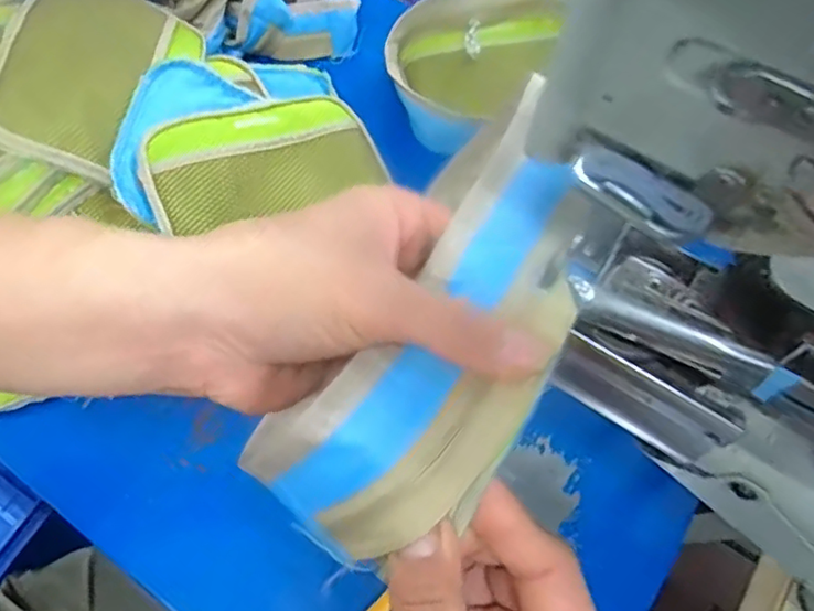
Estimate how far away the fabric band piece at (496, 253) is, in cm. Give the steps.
Endpoints: (542, 77), (256, 478)
True size ≈ 17.2 cm
Size in the image = √((542 - 256)² + (478 - 77)²) = 493 px
Focal length ≈ 660 px
Distance = focal length · true size / size in the image = 660 · 17.2 / 493 = 23.0 cm
